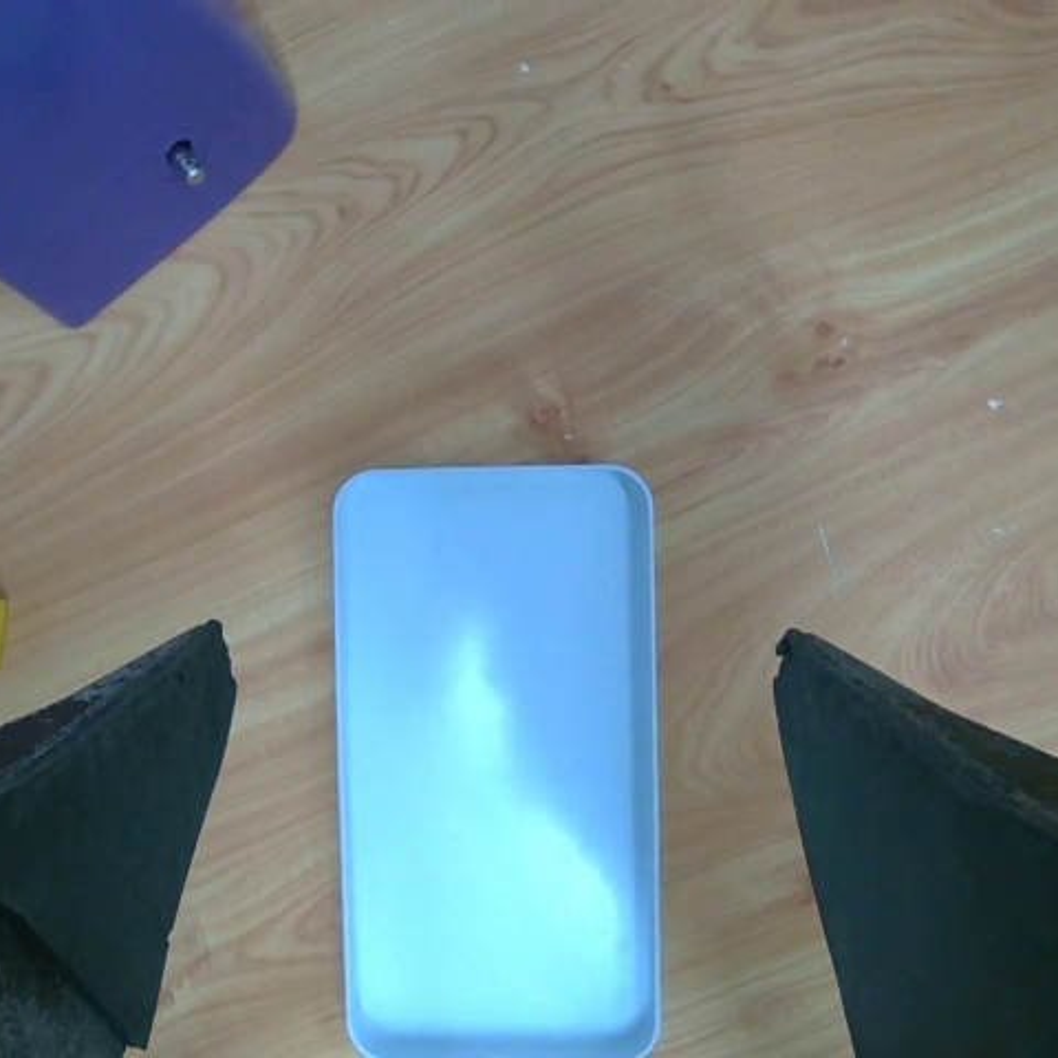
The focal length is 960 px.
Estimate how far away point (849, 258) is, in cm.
30.1
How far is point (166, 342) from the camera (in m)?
0.314
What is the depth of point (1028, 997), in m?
0.079
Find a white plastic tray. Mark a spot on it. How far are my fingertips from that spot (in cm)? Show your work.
Where the fingertips would meet: at (501, 650), depth ≈ 14.9 cm
White plastic tray: at (490, 556), depth ≈ 30.7 cm
Forward = object depth - fingertip depth = 30.7 - 14.9 = 15.8 cm
Right of the fingertips ≈ -0.5 cm
Down from the fingertips ≈ -1.1 cm
Total distance = √(forward² + right² + down²) = √(15.8² + (-0.5)² + (-1.1)²) = 15.8 cm
